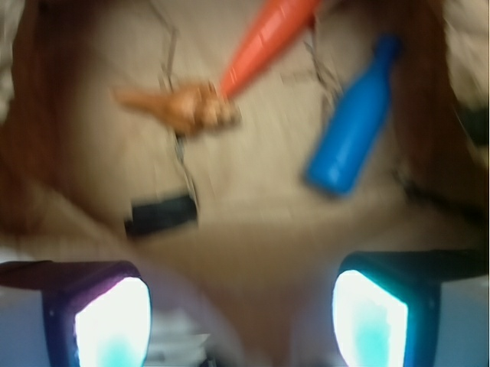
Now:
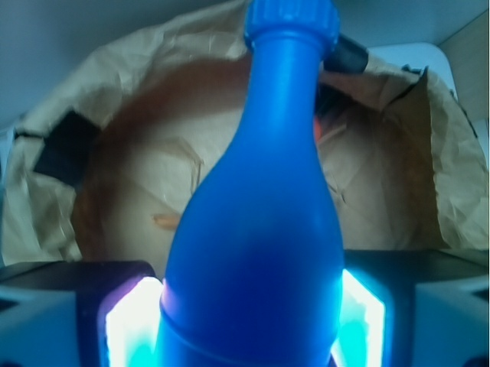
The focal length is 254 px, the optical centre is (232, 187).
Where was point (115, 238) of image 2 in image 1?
[68, 117]
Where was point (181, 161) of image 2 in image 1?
[152, 28]
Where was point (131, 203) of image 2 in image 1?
[89, 76]
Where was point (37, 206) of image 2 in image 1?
out of view
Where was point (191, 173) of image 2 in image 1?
[163, 42]
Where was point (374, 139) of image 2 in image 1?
[383, 18]
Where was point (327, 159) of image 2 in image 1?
[326, 37]
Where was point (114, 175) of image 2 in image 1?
[72, 41]
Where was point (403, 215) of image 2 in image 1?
[410, 109]
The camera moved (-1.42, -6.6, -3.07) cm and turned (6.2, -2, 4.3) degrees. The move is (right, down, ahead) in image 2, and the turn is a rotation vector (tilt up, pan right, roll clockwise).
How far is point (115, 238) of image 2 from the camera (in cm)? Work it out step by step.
In image 1: (68, 117)
Lens distortion: too large to triangulate
Depth by eye ≈ 21.4 cm
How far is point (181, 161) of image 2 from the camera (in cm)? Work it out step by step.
In image 1: (152, 28)
Lens distortion: too large to triangulate
Depth by eye ≈ 21.2 cm
